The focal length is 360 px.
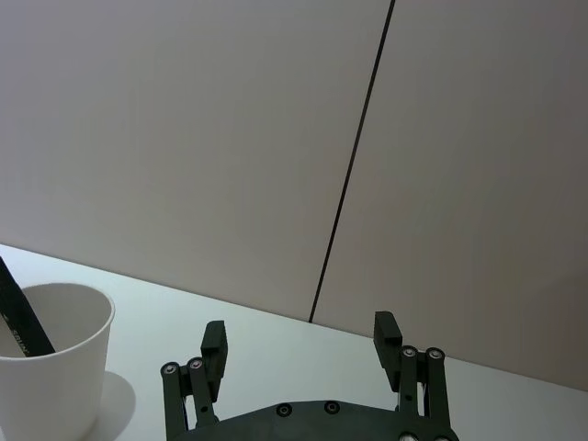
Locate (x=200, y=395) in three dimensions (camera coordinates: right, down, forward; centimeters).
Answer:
(-3.3, 6.3, 13.0)

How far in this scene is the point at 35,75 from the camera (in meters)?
0.43

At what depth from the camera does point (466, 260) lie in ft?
1.41

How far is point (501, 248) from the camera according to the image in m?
0.42

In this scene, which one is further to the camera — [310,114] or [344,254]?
[344,254]

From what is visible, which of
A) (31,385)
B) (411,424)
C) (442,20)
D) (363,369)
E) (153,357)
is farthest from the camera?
(363,369)

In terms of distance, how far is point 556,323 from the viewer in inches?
17.30

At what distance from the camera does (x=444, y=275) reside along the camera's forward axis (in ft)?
1.45

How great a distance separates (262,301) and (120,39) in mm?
363

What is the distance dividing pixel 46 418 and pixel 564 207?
1.677ft

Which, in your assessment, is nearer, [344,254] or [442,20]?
[442,20]

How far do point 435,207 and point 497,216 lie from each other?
2.70 inches

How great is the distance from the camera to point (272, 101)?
0.40 meters

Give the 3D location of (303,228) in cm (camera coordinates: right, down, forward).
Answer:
(1.5, 0.9, 45.0)

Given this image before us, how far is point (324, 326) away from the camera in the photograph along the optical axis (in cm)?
49.8

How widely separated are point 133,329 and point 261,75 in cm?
32.8

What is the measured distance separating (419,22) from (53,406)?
1.464 feet

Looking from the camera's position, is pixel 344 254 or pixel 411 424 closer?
pixel 411 424

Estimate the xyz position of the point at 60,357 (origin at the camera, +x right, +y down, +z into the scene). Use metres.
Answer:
(-0.152, 0.090, 0.236)

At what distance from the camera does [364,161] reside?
407 millimetres

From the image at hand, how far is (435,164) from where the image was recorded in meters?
0.40

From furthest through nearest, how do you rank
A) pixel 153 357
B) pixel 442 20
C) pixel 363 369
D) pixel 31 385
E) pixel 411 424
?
1. pixel 363 369
2. pixel 153 357
3. pixel 442 20
4. pixel 31 385
5. pixel 411 424

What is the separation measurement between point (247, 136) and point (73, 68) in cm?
22.1
